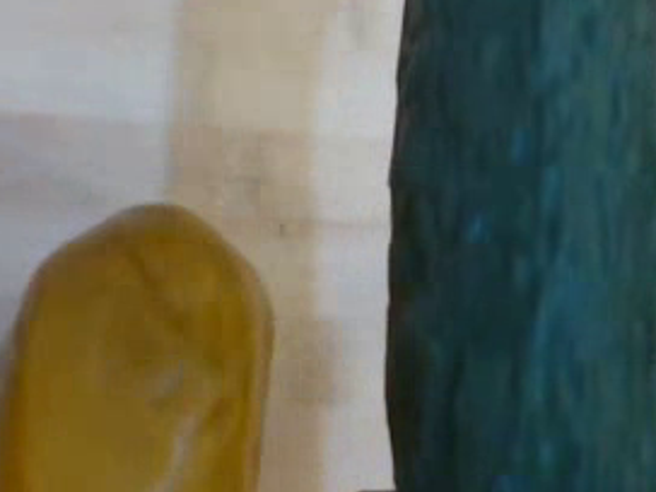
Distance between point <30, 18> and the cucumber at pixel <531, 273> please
That's roughly 9.5 inches.
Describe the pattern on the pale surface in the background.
It has light and tan patches resembling wood blocks.
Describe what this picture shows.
A blurry close-up shows a rounded, shiny yellow-brown object and a large dark green object on a pale wood-like surface.
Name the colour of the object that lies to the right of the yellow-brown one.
dark green
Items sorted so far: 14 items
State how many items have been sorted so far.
14 items
